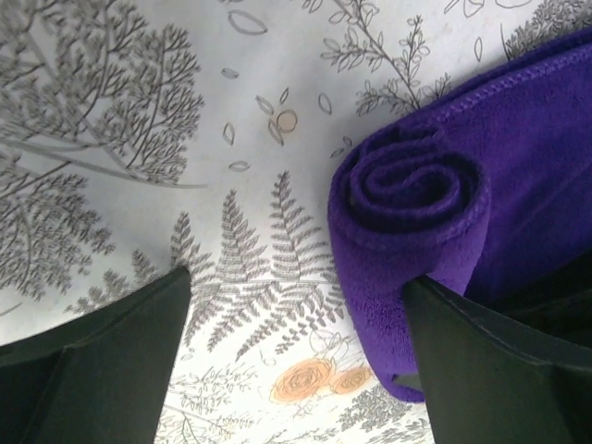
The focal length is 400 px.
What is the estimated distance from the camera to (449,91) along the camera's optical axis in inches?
5.85

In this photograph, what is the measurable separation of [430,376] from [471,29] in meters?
0.12

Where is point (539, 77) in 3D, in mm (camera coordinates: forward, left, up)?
(149, -93, 55)

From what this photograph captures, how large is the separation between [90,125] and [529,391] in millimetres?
118

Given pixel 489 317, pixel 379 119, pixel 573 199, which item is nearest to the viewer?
pixel 489 317

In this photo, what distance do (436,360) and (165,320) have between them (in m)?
0.08

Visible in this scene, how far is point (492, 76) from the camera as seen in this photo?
0.15m

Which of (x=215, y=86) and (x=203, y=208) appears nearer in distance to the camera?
(x=215, y=86)

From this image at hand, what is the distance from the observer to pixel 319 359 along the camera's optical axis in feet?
0.73

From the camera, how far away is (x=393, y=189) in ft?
0.44

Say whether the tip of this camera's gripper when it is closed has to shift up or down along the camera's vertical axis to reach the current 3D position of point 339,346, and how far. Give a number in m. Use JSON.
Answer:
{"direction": "down", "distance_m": 0.049}

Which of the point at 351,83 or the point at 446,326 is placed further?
the point at 351,83

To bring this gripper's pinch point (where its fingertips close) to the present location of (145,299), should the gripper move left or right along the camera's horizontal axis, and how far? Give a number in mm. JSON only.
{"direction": "left", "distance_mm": 42}

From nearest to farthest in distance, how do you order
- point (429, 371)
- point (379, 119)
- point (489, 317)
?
point (489, 317) → point (429, 371) → point (379, 119)

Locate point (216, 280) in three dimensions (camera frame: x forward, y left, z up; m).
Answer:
(0.158, 0.031, -0.023)

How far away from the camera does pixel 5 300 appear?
0.418 feet

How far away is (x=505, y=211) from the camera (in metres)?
0.18

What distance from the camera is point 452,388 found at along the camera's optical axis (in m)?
0.10

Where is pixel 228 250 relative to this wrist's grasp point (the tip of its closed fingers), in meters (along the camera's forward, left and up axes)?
(0.002, 0.026, 0.010)

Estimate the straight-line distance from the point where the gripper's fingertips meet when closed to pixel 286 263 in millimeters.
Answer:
20

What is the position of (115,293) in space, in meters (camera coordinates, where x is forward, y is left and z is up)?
(0.143, 0.065, -0.026)

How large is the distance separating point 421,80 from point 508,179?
6.8 cm

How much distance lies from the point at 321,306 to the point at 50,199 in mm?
125

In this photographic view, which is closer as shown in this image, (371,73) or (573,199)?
(371,73)

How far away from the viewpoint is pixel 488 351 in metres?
0.08

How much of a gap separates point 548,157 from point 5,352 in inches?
8.10

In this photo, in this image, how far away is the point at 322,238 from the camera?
16.7 cm
